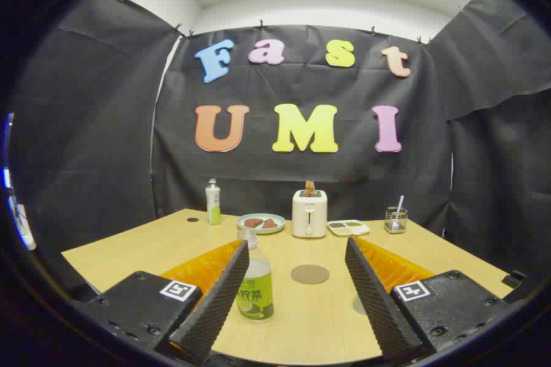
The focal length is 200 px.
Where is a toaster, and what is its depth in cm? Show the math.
Location: (310, 214)
Endpoints: (292, 213), (326, 213)
Apparent span = 326 - 292 = 34 px
Real span ≈ 11.5 cm
Distance = focal length * real span / apparent span = 200 * 11.5 / 34 = 67.6 cm
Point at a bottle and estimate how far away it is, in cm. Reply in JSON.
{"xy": [255, 282], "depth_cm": 20.1}
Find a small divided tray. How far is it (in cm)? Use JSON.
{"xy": [350, 227], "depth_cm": 70.4}
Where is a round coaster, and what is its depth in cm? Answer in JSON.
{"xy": [310, 274], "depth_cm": 39.8}
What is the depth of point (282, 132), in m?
0.966
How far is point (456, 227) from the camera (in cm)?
81.4
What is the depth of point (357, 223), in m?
0.748
